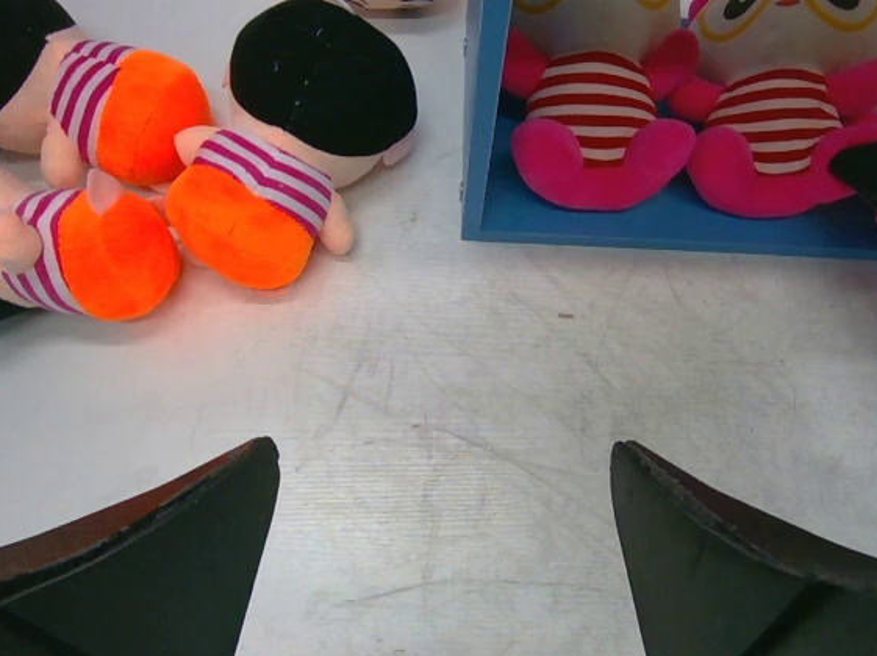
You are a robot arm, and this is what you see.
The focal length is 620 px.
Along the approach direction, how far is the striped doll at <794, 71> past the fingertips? 0.304 m
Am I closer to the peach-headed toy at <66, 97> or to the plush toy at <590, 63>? the plush toy
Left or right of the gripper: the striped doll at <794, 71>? right
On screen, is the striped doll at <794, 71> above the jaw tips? yes
